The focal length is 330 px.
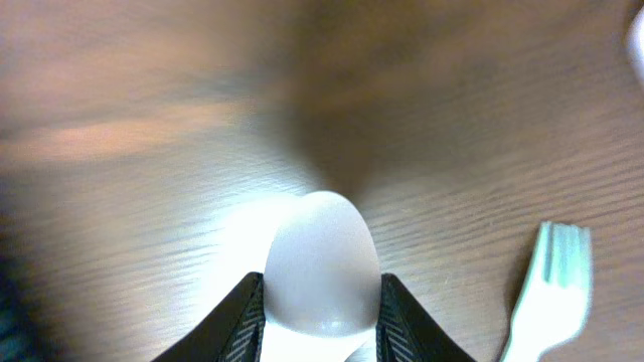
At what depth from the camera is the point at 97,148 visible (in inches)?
5.98

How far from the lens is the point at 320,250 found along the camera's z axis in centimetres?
8.8

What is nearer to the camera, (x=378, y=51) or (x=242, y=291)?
(x=242, y=291)

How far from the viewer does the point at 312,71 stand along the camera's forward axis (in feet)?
0.46

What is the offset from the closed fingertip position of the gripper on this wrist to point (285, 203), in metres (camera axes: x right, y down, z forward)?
(-0.016, -0.024, 0.058)

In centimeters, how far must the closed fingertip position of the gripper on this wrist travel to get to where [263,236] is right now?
6.8

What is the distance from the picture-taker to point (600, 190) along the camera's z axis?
0.14m

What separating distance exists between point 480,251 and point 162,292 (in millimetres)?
159

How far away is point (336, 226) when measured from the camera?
92mm

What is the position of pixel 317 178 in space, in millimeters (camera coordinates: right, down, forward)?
(-1, 0, 149)

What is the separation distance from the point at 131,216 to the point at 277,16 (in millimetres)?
116

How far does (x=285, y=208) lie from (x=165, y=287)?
7.7cm

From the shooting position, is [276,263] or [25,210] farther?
[25,210]

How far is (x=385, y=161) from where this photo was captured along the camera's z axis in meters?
0.15

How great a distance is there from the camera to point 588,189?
0.14 meters

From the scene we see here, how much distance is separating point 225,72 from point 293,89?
0.099 feet

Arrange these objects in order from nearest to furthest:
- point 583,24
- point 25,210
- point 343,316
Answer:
point 343,316, point 583,24, point 25,210

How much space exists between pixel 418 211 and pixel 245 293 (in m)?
0.10

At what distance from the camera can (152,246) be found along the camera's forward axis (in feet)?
0.53

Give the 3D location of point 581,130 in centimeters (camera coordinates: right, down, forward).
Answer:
(11.2, -2.1, 13.8)

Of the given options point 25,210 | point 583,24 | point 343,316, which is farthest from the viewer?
point 25,210

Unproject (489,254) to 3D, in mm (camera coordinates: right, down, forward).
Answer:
(80, 36, 153)

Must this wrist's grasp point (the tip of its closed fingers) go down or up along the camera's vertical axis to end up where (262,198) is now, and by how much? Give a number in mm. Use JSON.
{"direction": "up", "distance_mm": 26}

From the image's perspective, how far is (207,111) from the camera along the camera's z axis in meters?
0.14

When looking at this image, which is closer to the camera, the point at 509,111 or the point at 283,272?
the point at 283,272

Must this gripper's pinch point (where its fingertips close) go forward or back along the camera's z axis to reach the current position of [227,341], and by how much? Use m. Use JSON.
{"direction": "back", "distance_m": 0.033}
